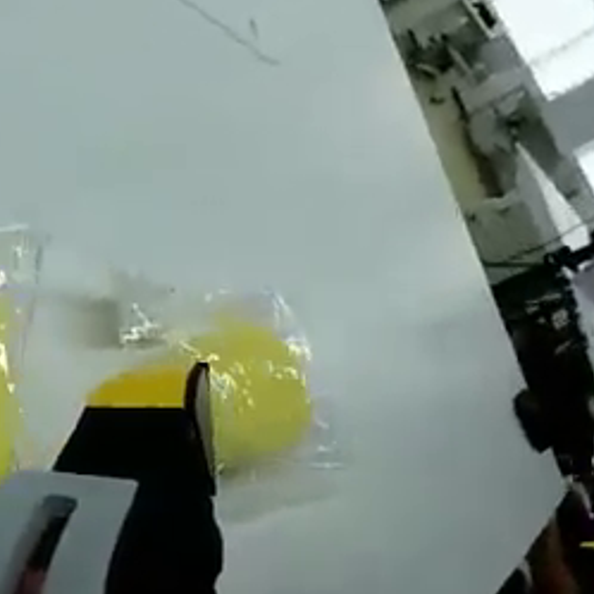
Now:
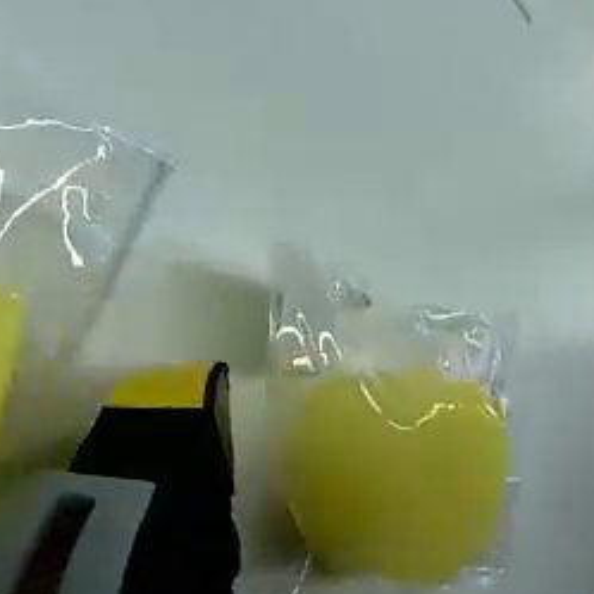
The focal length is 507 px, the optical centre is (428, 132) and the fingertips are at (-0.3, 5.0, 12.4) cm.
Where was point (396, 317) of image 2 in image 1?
[195, 296]
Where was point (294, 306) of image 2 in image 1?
[134, 309]
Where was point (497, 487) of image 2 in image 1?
[313, 398]
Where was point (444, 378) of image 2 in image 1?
[246, 332]
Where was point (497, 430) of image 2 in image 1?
[301, 361]
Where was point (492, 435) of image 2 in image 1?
[297, 364]
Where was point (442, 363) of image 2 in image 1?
[239, 323]
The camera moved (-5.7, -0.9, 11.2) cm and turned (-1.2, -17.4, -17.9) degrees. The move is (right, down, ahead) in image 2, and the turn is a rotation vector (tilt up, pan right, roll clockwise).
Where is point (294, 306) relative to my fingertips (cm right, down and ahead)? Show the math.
In image 1: (134, 309)
Lens distortion: large, but it mostly cancels out here
Without the rotation = (134, 309) rotated by (1.2, 17.4, 17.9) degrees = (281, 212)
Shift in y = 212 − 306 = -94 px
Pixels from centre = 212 − 132 = 80 px
Depth = (focal length × move down − pixels from centre × move ahead) ÷ shift = (507 × (-0.9) − 80 × 11.2) ÷ (-94) = (-456.3 − 896) ÷ (-94) = -1352.3 ÷ (-94) = 14.4 cm
Right of the camera ≈ -4.1 cm
Down from the camera ≈ 5.3 cm
From the fingertips = (right, down, depth) − fingertips = (-4.1, 5.3, 14.4) − (-0.3, 5.0, 12.4) = (-3.8, 0.3, 2.0) cm
Between the fingers? no
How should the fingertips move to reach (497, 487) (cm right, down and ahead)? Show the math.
In image 1: (313, 398)
Lens distortion: too large to triangulate
Depth ≈ 15.5 cm
Right of the camera ≈ 2.6 cm
Down from the camera ≈ 13.4 cm
From the fingertips = (right, down, depth) − fingertips = (2.6, 13.4, 15.5) − (-0.3, 5.0, 12.4) = (2.9, 8.4, 3.1) cm
Between the fingers? no
